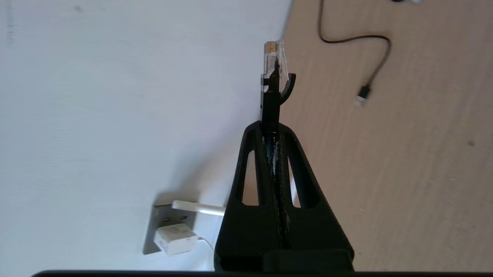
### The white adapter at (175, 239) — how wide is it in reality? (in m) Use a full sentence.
The physical width of the white adapter at (175, 239) comes out to 0.066 m.

